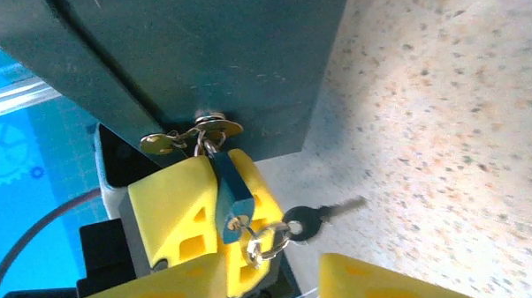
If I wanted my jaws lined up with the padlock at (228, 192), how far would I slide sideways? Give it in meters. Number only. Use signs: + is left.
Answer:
+0.015
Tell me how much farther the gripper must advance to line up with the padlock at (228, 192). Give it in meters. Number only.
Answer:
0.028
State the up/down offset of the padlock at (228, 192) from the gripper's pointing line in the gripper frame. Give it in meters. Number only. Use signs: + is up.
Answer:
+0.006
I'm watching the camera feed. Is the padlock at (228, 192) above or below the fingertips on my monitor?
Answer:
above
